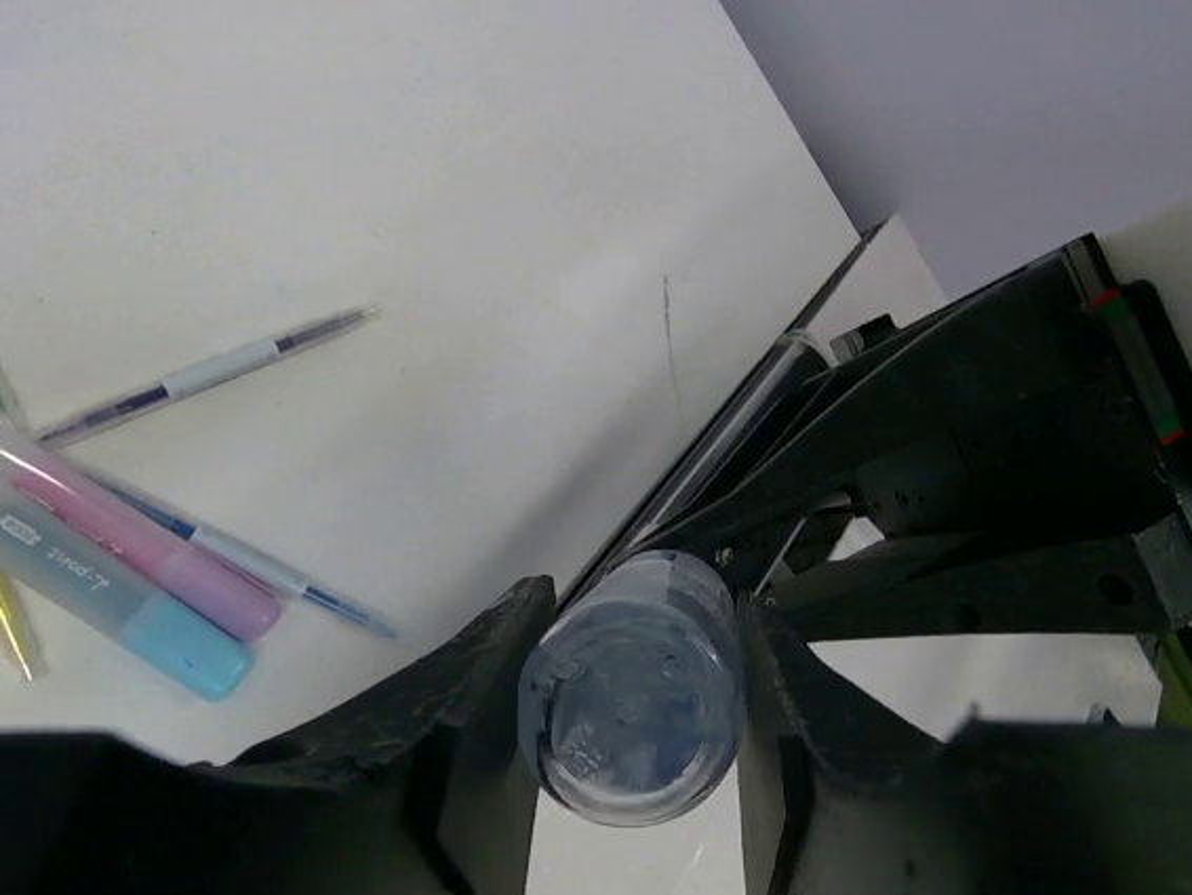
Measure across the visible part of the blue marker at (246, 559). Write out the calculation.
Physical size ~ 13.2 cm
Edge pixels: (91, 479), (394, 636)
Size in pixels = sqrt((394 - 91)**2 + (636 - 479)**2) = 341 px
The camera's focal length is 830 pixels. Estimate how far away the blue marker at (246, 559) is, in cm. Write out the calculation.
Depth = focal length * physical size / size in pixels = 830 * 13.2 / 341 = 32.1 cm
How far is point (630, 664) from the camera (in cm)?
11.3
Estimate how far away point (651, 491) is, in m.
0.485
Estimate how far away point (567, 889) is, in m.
0.405
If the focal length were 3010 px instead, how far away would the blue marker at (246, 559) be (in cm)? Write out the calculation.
Depth = focal length * physical size / size in pixels = 3010 * 13.2 / 341 = 116.5 cm
